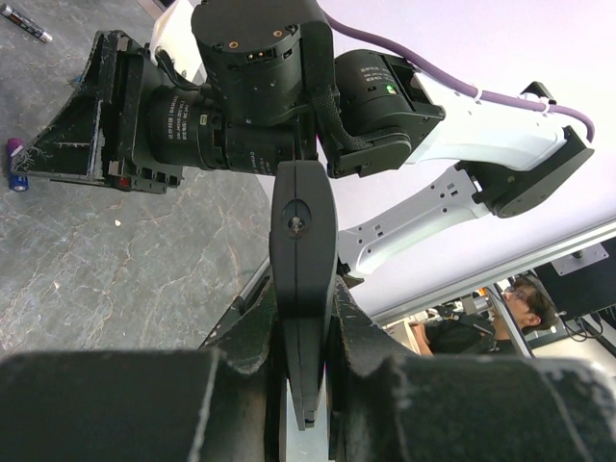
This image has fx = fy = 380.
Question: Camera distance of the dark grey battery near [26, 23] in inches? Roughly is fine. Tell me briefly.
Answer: Somewhere near 14 inches.

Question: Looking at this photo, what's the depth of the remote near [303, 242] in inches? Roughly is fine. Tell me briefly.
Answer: 3 inches, roughly.

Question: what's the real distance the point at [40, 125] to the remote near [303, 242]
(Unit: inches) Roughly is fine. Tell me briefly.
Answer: The distance is about 14 inches.

